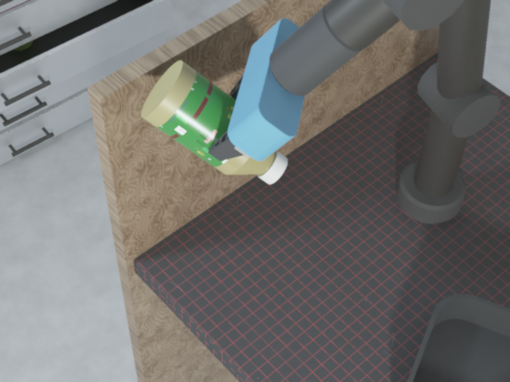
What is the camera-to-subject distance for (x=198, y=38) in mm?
888

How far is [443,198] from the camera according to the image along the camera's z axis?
1.08 meters

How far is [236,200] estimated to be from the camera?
1.11m

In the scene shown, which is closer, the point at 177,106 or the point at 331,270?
the point at 177,106

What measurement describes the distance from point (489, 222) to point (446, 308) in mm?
165

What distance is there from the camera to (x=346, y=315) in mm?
1019

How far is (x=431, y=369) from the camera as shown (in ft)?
3.20

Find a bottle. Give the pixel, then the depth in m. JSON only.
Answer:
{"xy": [202, 120], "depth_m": 0.784}

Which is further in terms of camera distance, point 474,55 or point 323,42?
point 474,55

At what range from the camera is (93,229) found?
2107 millimetres

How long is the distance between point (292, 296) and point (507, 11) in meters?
1.85

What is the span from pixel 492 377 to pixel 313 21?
472mm

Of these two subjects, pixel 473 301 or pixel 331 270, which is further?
pixel 331 270

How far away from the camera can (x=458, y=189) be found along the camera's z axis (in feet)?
3.58

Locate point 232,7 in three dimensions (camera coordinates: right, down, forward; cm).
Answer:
(-2.3, -18.7, 91.7)

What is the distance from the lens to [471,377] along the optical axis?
97.1 centimetres

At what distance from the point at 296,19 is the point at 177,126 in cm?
26.0

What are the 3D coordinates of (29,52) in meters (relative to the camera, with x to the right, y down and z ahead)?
(-0.534, -0.330, 2.138)
